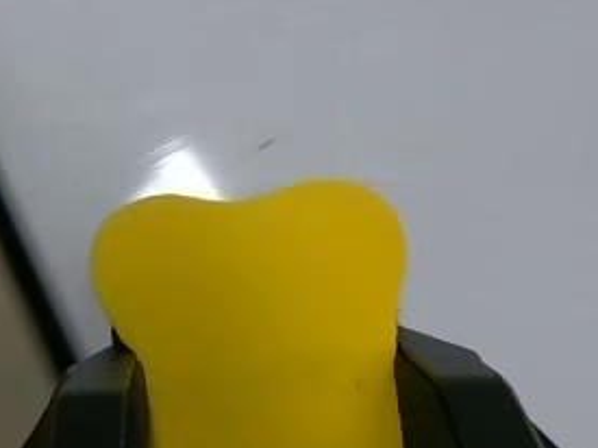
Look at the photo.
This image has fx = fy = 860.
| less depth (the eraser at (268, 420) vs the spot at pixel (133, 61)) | the eraser at (268, 420) |
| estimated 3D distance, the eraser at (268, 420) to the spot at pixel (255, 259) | 1.8 cm |
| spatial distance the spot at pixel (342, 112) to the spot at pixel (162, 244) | 4.3 cm |
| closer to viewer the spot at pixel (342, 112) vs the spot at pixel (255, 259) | the spot at pixel (255, 259) |
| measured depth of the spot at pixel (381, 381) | 9.1 cm |
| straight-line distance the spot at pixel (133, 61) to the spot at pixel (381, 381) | 6.5 cm |
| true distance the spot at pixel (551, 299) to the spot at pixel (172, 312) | 5.2 cm |
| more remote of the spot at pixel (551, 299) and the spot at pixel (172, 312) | the spot at pixel (551, 299) |
